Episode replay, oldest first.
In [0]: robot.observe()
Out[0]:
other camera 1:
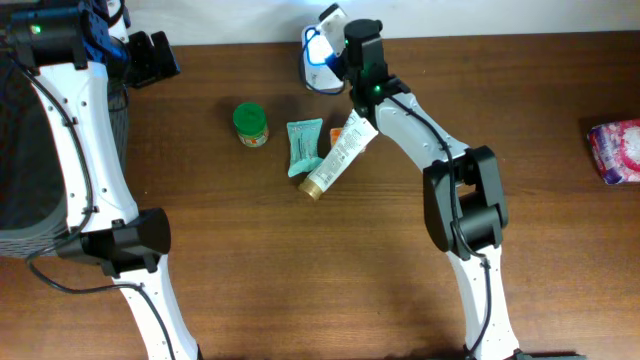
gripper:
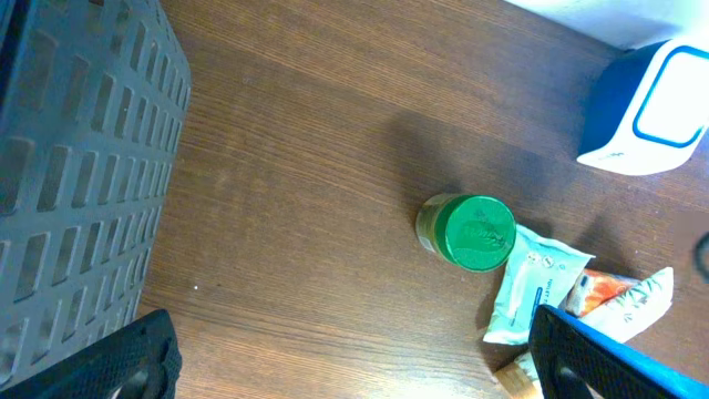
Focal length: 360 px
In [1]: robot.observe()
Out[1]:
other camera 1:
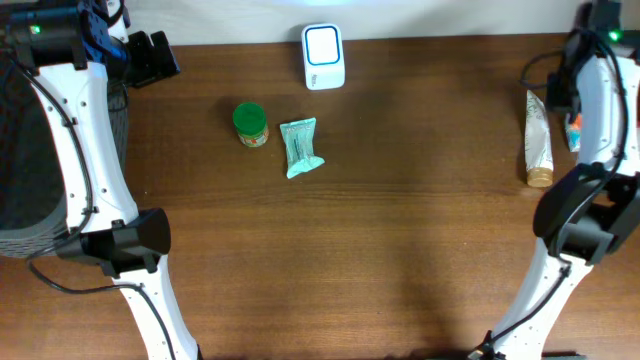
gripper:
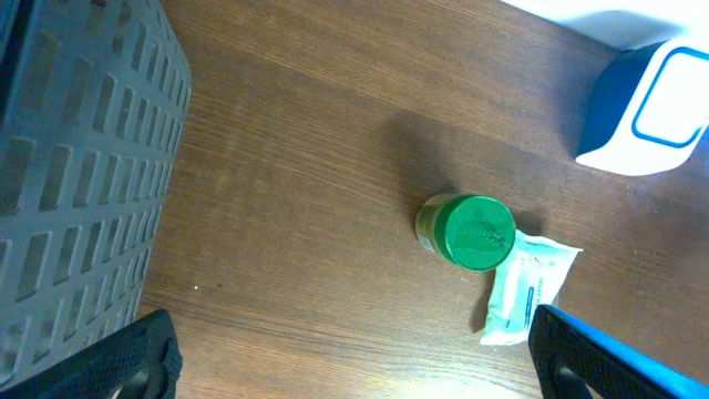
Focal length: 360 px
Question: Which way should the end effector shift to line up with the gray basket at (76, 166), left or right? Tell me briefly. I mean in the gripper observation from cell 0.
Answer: My answer: left.

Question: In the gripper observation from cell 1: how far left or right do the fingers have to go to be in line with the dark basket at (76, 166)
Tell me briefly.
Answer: Just about 4.9 inches to the left.

